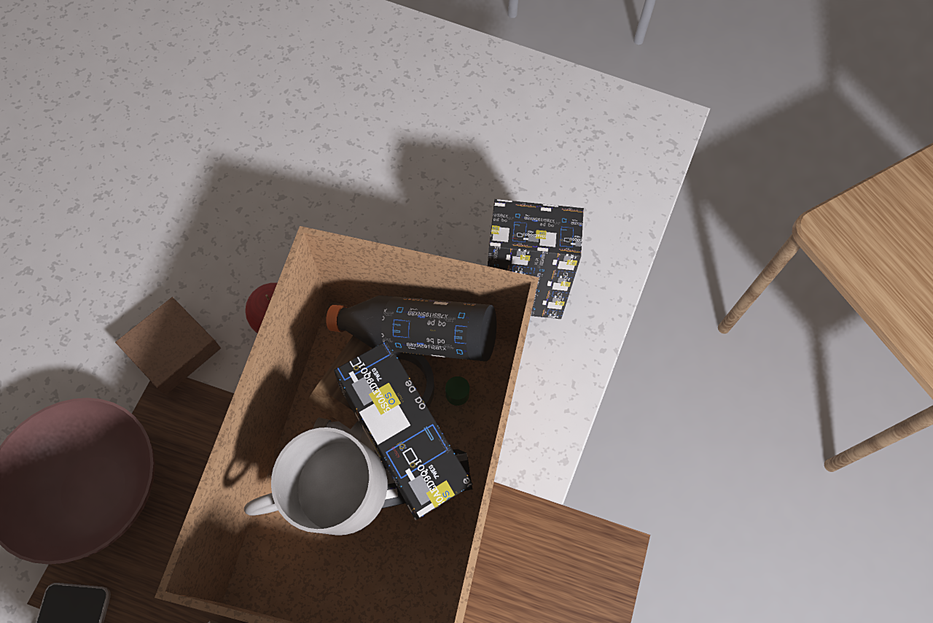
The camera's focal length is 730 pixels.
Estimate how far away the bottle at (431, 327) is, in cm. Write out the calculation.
Actual size ≈ 19.2 cm
Endpoints: (326, 316), (496, 334)
Apparent size = √((496 - 326)² + (334 - 316)²) = 171 px
Depth = focal length · actual size / apparent size = 730 · 19.2 / 171 = 82.0 cm
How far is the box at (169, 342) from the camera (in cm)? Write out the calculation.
Actual size ≈ 8.4 cm
Endpoints: (139, 369), (196, 321)
Apparent size = √((196 - 139)² + (369 - 321)²) = 75 px
Depth = focal length · actual size / apparent size = 730 · 8.4 / 75 = 81.8 cm
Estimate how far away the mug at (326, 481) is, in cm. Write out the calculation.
Actual size ≈ 10.7 cm
Endpoints: (274, 466), (385, 498)
Apparent size = √((385 - 274)² + (498 - 466)²) = 116 px
Depth = focal length · actual size / apparent size = 730 · 10.7 / 116 = 67.3 cm
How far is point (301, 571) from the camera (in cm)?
79.0
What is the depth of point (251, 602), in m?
0.777
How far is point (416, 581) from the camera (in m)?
0.788
